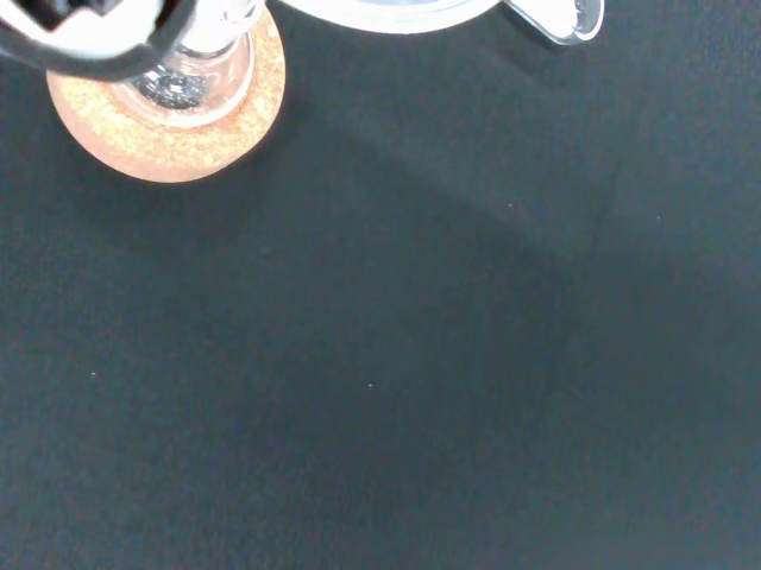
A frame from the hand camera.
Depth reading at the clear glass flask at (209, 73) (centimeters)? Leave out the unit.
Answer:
23.3
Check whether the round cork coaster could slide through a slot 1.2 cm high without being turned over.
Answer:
no
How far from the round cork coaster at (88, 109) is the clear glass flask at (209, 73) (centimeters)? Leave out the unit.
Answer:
4.0
